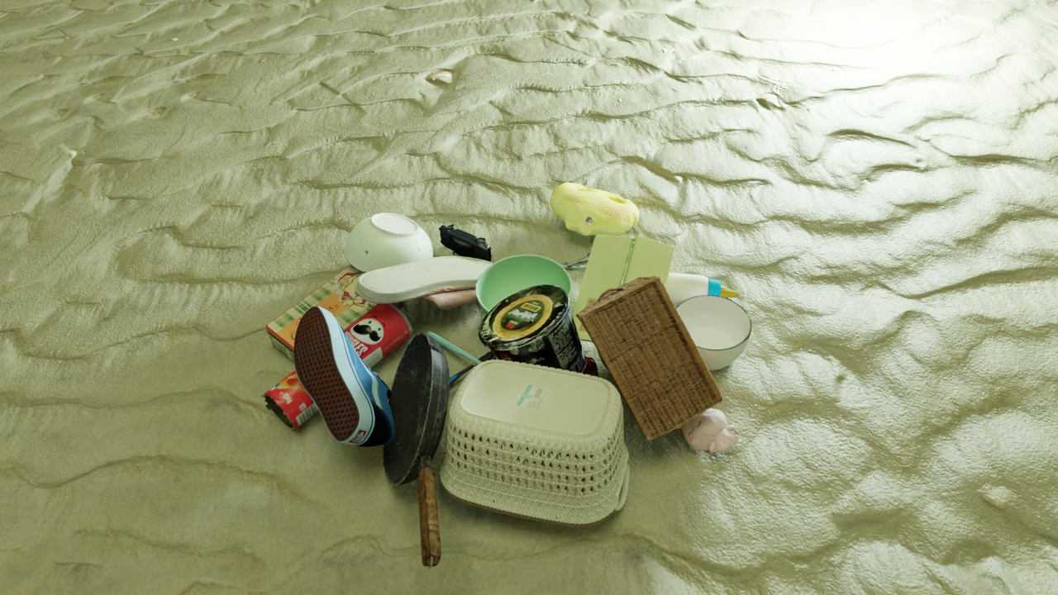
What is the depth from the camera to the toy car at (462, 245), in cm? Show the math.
Opposite edges: (439, 233), (491, 255)
True size across the line of sight ≈ 9.9 cm
Size in the image = sqrt((491 - 439)^2 + (255 - 233)^2) = 56 px
Focal length ≈ 760 px
Distance = focal length * true size / size in the image = 760 * 9.9 / 56 = 134.4 cm
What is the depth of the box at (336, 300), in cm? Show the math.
Opposite edges: (270, 337), (360, 273)
True size across the line of sight ≈ 18.0 cm
Size in the image = sqrt((360 - 270)^2 + (337 - 273)^2) = 110 px
Distance = focal length * true size / size in the image = 760 * 18.0 / 110 = 124.4 cm
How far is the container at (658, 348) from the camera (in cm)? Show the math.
Opposite edges: (612, 288), (686, 423)
True size across the line of sight ≈ 20.6 cm
Size in the image = sqrt((686 - 612)^2 + (423 - 288)^2) = 154 px
Distance = focal length * true size / size in the image = 760 * 20.6 / 154 = 101.7 cm
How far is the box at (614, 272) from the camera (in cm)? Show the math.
Opposite edges: (619, 235), (587, 339)
True size across the line of sight ≈ 17.0 cm
Size in the image = sqrt((619 - 587)^2 + (339 - 235)^2) = 109 px
Distance = focal length * true size / size in the image = 760 * 17.0 / 109 = 118.5 cm
